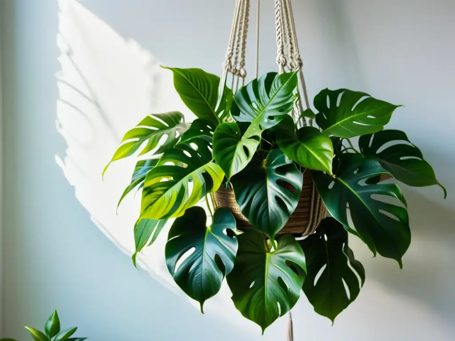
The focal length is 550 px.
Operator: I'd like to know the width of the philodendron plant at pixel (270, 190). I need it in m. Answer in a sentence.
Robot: The real-world width of the philodendron plant at pixel (270, 190) is close to 0.753 m.
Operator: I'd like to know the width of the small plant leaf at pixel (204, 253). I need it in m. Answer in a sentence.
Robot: The real-world width of the small plant leaf at pixel (204, 253) is close to 0.152 m.
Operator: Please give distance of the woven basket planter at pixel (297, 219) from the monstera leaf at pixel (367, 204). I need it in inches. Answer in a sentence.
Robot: Measured point to point, the woven basket planter at pixel (297, 219) and the monstera leaf at pixel (367, 204) are 6.8 in apart.
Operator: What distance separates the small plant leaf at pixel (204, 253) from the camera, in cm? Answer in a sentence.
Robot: The small plant leaf at pixel (204, 253) has a depth from the camera of 120.2 cm.
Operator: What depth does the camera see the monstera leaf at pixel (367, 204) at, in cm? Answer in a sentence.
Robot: In camera coordinates, the monstera leaf at pixel (367, 204) has a depth of 117.8 cm.
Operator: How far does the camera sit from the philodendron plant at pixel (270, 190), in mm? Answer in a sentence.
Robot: The estimated depth of the philodendron plant at pixel (270, 190) from the camera is 1158 mm.
